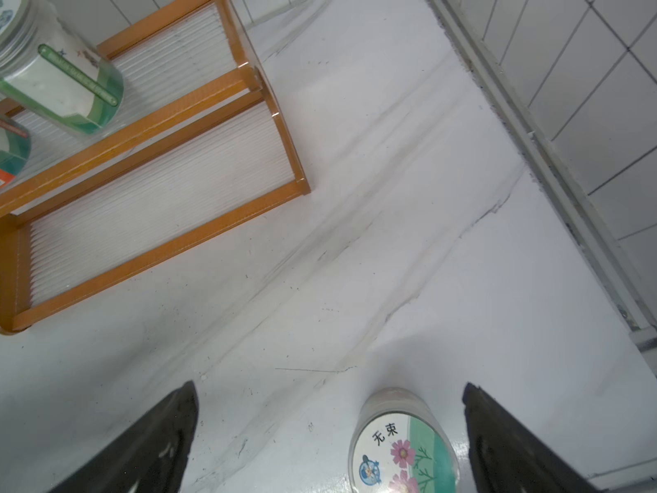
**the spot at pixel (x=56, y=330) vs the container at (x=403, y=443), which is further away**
Farther: the spot at pixel (x=56, y=330)

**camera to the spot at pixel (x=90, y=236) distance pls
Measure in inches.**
Roughly 17.6 in.

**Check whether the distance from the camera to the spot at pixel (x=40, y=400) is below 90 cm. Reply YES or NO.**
YES

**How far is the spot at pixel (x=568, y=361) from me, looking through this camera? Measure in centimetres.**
The spot at pixel (x=568, y=361) sits about 27.5 cm away.

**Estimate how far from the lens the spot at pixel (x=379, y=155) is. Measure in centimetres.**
Depth: 37.6 cm.

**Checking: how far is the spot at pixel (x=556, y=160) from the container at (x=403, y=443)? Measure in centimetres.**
About 37.0 cm.

